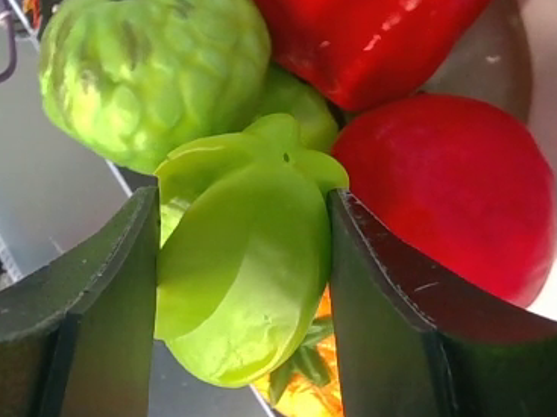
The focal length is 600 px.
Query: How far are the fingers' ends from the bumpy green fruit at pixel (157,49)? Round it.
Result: Estimated at 2 in.
